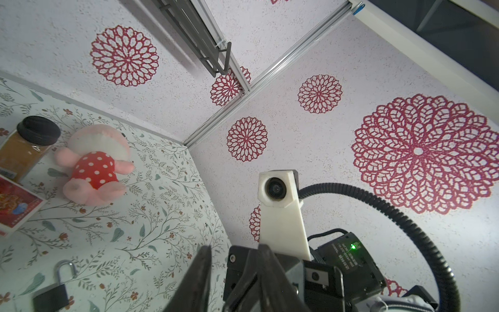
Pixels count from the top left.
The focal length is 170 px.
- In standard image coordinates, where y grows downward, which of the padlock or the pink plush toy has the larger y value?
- The padlock
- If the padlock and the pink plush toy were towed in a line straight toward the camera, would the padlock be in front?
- Yes
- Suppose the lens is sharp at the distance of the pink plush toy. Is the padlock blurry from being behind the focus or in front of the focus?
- In front of the focus
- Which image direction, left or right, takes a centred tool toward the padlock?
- Left
